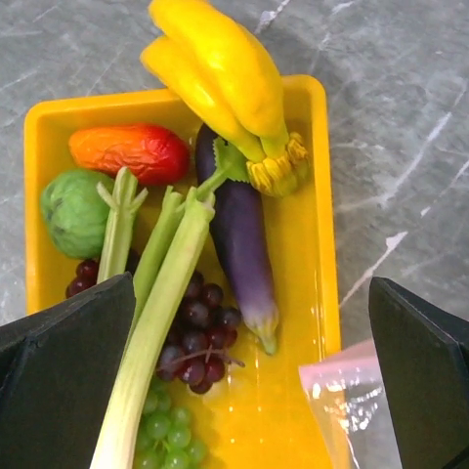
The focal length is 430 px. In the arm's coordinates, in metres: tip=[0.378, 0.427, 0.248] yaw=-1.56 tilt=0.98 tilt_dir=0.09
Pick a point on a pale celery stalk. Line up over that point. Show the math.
Pale celery stalk: at (120, 425)
Going straight down, the gripper lands at: (296, 280)
Gap right in the picture ≈ -0.122 m
Gap up in the picture ≈ -0.104 m
Picture right, in the arm's axes = (cos(yaw), sin(yaw)) = (cos(-1.56), sin(-1.56)) = (0.011, -1.000)
Picture up, in the arm's axes = (-sin(yaw), cos(yaw)) = (1.000, 0.011)
Move = gap right × picture right + gap up × picture up = -0.122 × (0.011, -1.000) + (-0.104) × (1.000, 0.011) = (-0.105, 0.121) m
New position = tip + move = (0.378, 0.427) + (-0.105, 0.121) = (0.273, 0.548) m
Distance to move = √((-0.105)² + 0.121²) = 0.160 m
Already lined up (within 0.02 m)? 0.160 ≥ 0.02, so no
